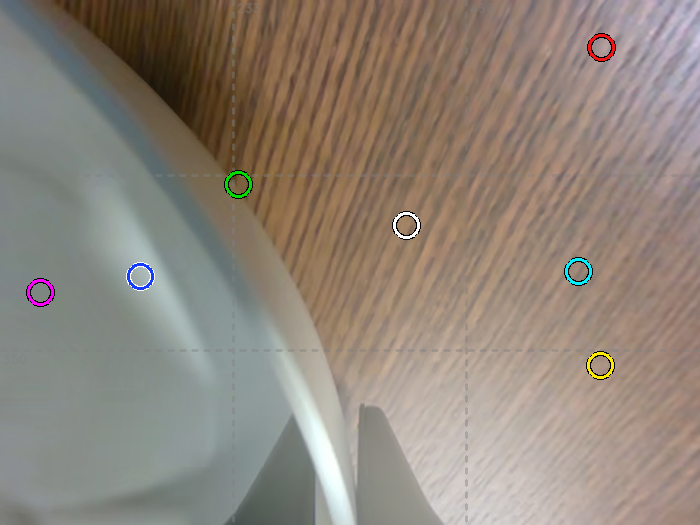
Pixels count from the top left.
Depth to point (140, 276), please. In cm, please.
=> 9.7 cm
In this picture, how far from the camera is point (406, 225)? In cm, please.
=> 9.1 cm
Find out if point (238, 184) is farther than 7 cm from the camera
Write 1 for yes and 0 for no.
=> 1
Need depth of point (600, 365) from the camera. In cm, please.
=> 9.8 cm
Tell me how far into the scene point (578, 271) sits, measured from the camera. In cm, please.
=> 9.1 cm
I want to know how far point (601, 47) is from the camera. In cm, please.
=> 7.6 cm
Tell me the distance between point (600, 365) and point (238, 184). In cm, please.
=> 8.1 cm
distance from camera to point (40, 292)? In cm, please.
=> 10.4 cm
